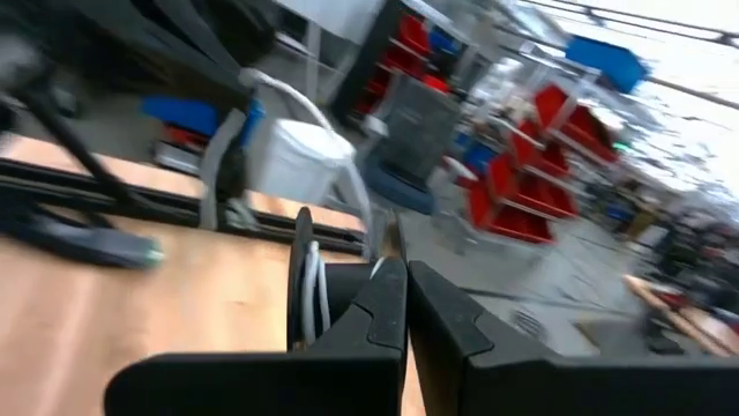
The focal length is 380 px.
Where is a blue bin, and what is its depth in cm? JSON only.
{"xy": [591, 52], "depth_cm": 274.7}
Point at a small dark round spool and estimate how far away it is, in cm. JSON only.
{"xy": [348, 276], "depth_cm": 12.0}
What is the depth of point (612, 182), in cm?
472.9
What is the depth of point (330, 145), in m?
1.951
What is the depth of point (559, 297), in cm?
357.2
